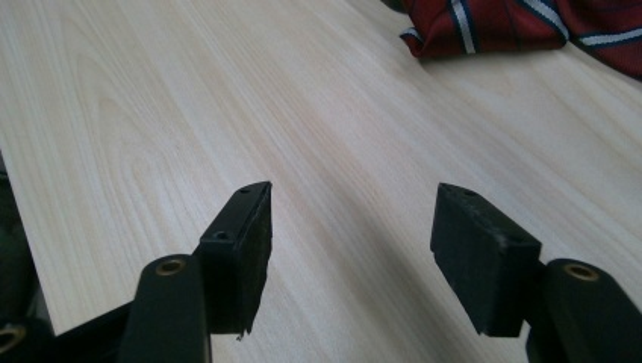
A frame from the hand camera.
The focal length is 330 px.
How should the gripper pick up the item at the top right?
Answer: Pinch a raised fold gently and lift slowly, because it looks soft and could slip or shift.
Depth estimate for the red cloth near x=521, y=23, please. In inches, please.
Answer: 5.6 inches.
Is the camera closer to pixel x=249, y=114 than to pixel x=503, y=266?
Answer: No.
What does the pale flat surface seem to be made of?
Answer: It seems to be made of light wood or a wood-look laminate.
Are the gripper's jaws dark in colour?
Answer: Yes, the gripper's jaws are black.
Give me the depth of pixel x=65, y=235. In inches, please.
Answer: 6.8 inches.
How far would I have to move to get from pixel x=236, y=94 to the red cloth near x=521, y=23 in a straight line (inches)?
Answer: 5.5 inches.
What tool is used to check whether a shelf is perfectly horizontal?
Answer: A spirit level
